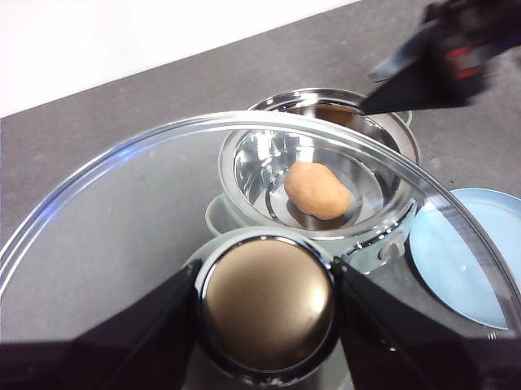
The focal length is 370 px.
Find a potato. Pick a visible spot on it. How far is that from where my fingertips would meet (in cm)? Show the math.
Where the fingertips would meet: at (266, 270), depth: about 13.3 cm
Potato: at (312, 186), depth: about 45.2 cm
Ahead = object depth - fingertip depth = 45.2 - 13.3 = 31.9 cm
Right of the fingertips: about 5.6 cm
Down from the fingertips: about -3.8 cm
Total distance = sqrt(ahead^2 + right^2 + down^2) = sqrt(31.9^2 + 5.6^2 + (-3.8)^2) = 32.6 cm
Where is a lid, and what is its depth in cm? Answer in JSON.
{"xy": [122, 223], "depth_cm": 57.3}
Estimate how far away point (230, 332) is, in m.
0.098
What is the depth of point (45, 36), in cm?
67.9
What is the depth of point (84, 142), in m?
0.692
